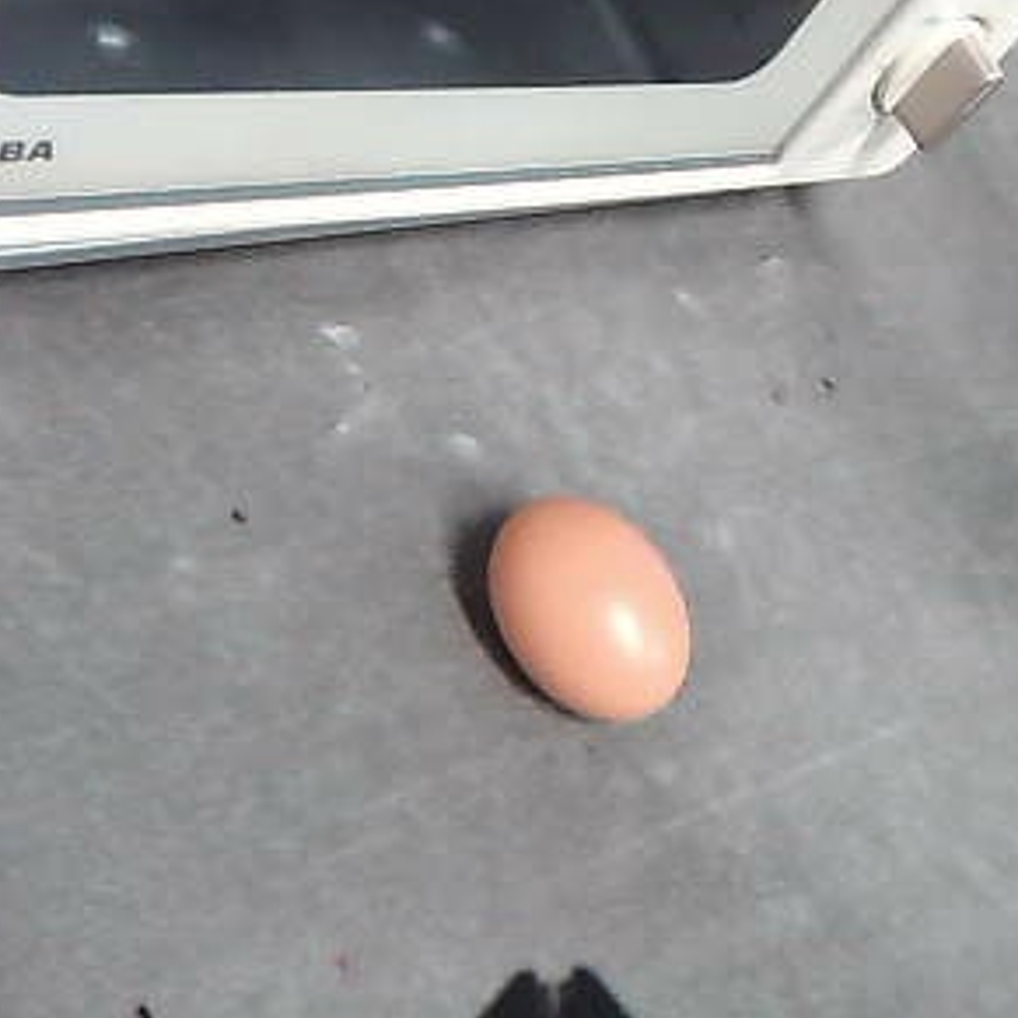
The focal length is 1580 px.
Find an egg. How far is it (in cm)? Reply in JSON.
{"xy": [589, 610], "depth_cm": 37.4}
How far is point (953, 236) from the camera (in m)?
0.591
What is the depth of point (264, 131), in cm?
36.0
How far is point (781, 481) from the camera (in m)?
0.480
